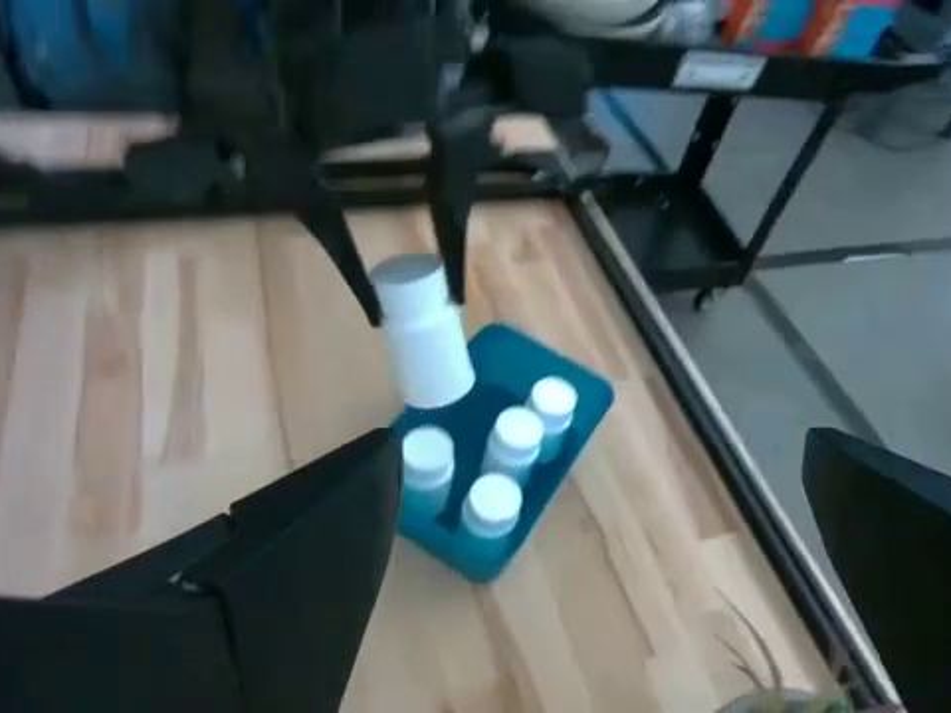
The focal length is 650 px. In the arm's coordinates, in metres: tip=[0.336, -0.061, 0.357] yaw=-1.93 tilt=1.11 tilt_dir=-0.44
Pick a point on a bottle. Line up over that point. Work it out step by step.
Bottle: pixel (432, 369)
Going straight down, the gripper lands: below the image
Offset right in the image ≈ -0.048 m
Offset up in the image ≈ 0.144 m
Image right, in the arm's axes = (cos(yaw), sin(yaw)) = (cos(-1.93), sin(-1.93)) = (-0.352, -0.936)
Image up, in the arm's axes = (-sin(yaw), cos(yaw)) = (0.936, -0.352)
Move = offset right · image right + offset up · image up = -0.048 · (-0.352, -0.936) + 0.144 · (0.936, -0.352) = (0.152, -0.006) m
Target = tip + move = (0.336, -0.061) + (0.152, -0.006) = (0.488, -0.067) m
Length of the move = √(0.152² + (-0.006)²) = 0.152 m
Lined up before moving (within 0.02 m)? 0.152 ≥ 0.02, so no
